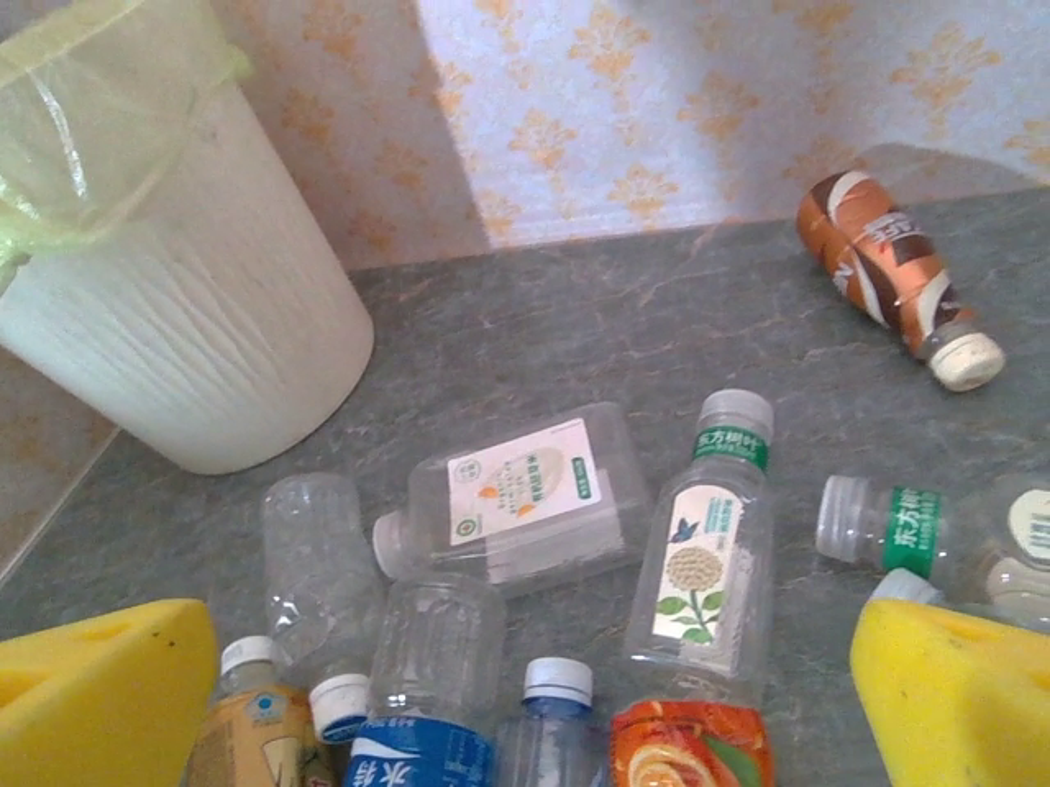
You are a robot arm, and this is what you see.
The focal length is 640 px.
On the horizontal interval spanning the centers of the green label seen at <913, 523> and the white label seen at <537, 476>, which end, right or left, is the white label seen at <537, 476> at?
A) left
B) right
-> A
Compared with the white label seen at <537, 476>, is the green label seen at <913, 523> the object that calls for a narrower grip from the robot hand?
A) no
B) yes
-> B
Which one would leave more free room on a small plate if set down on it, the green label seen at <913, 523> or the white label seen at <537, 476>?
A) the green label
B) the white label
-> A
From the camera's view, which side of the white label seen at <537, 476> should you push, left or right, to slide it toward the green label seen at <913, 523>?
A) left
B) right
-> A
